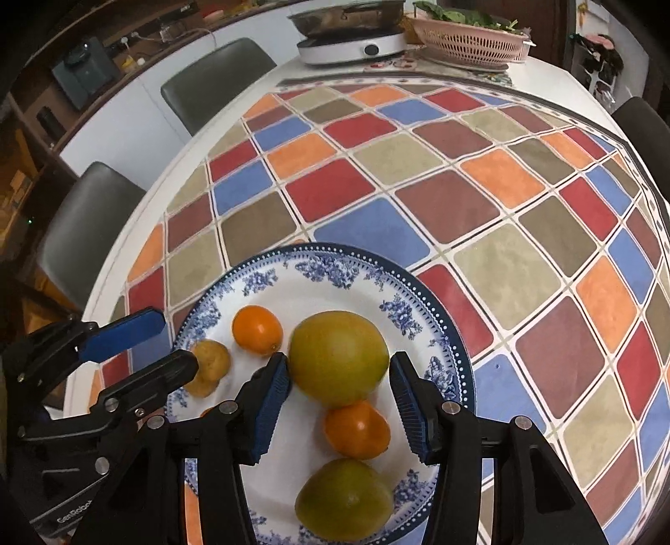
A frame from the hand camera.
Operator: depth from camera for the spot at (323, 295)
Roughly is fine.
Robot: 7 in.
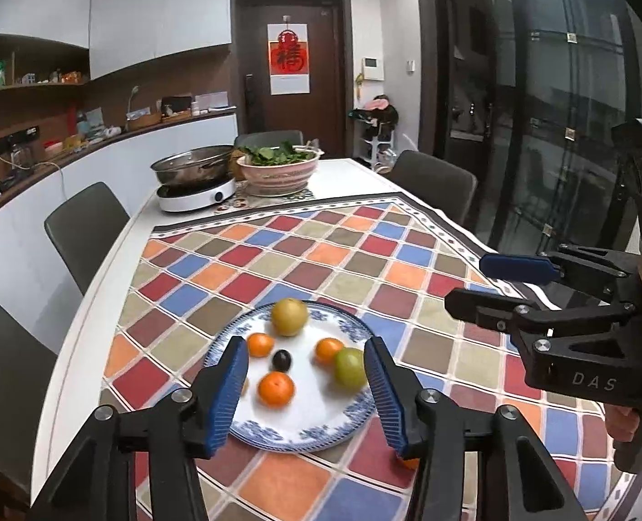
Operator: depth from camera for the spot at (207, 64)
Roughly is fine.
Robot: 62 in.
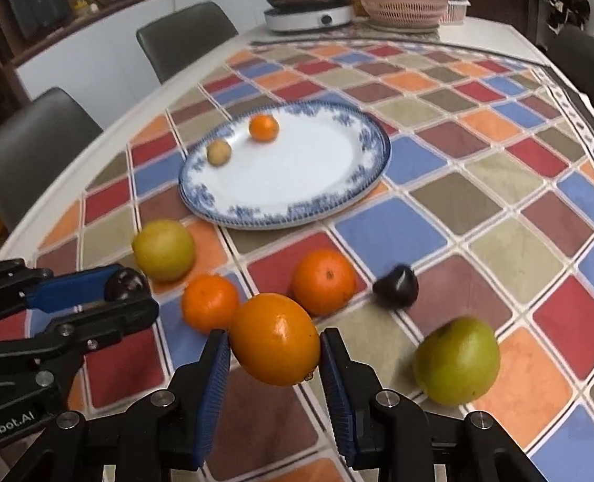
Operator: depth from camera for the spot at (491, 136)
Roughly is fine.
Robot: 13 in.
